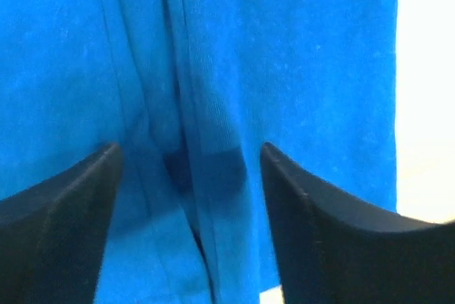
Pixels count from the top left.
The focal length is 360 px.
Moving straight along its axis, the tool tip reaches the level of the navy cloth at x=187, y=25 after 3.6 centimetres.
